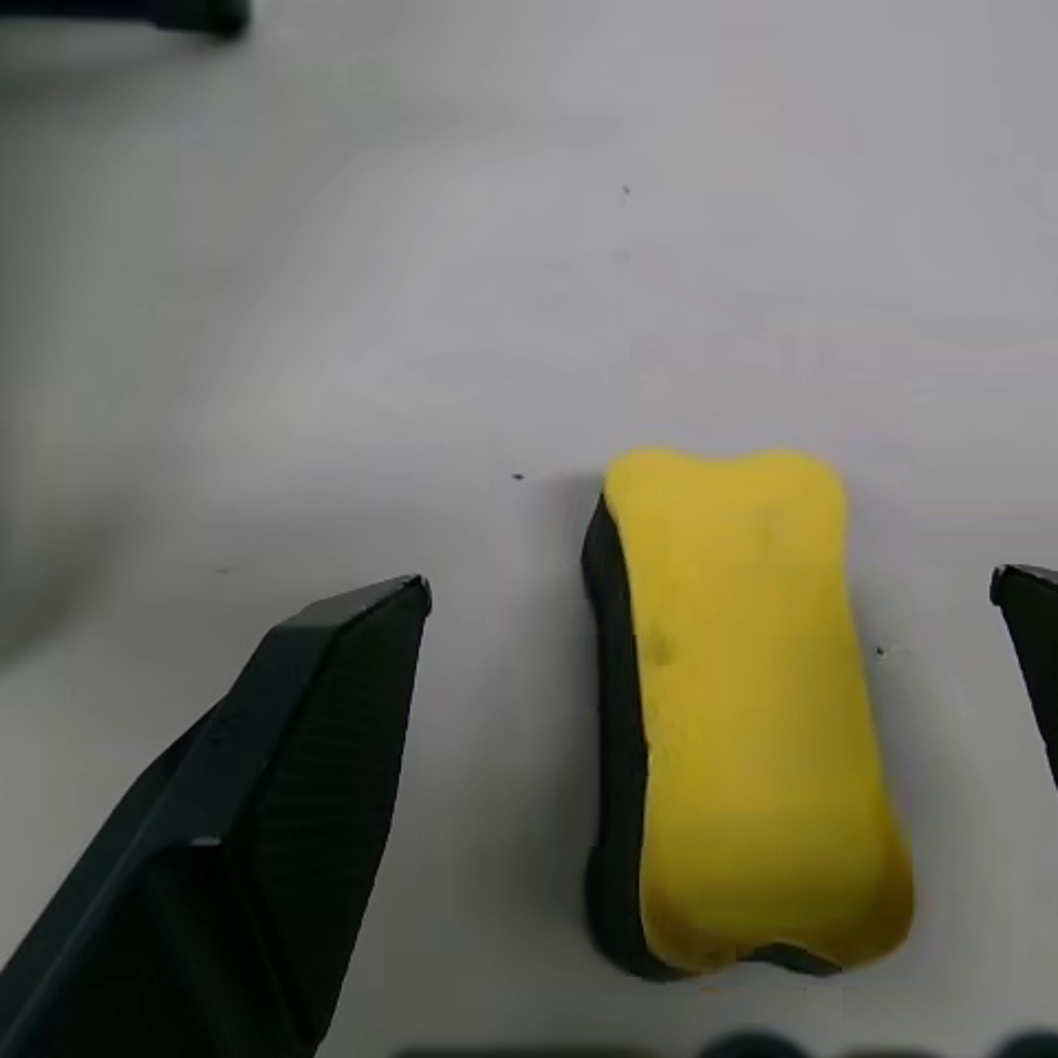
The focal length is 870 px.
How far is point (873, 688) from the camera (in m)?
0.130
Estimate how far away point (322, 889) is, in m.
0.070
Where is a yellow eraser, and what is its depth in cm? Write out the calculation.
Location: (746, 706)
Edge pixels: (743, 458), (750, 960)
Span in pixels = sqrt((750 - 743)^2 + (960 - 458)^2) = 502 px
Physical span ≈ 6.6 cm
Distance = focal length * physical span / span in pixels = 870 * 6.6 / 502 = 11.4 cm
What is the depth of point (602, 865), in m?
0.116
